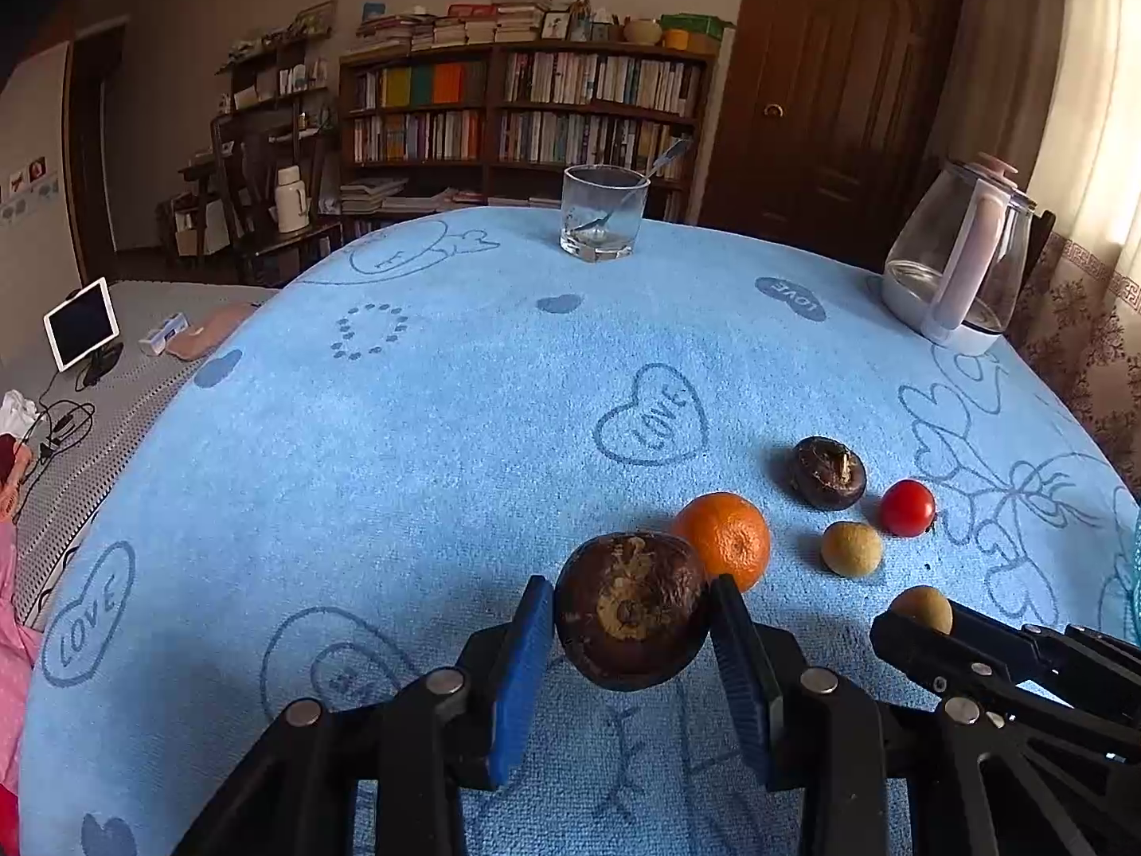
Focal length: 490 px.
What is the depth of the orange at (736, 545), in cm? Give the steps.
Actual size ≈ 3.7 cm
Edges: (695, 498), (762, 574)
Size in pixels = √((762 - 695)² + (574 - 498)²) = 101 px
Distance from the camera = focal length × actual size / size in pixels = 490 × 3.7 / 101 = 18.0 cm
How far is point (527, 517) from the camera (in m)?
0.198
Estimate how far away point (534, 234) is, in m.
0.431
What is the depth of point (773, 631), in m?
0.094
